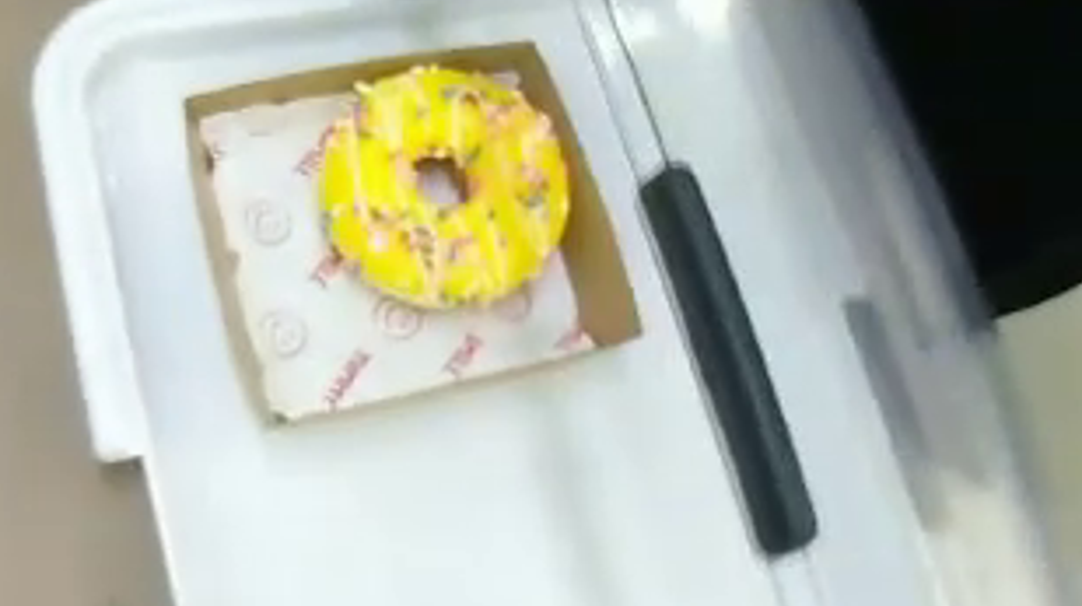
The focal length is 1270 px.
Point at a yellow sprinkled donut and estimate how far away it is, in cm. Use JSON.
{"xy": [432, 253], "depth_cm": 45.2}
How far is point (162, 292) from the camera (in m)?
0.452
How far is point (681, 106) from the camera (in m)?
0.322
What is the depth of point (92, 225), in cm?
43.6
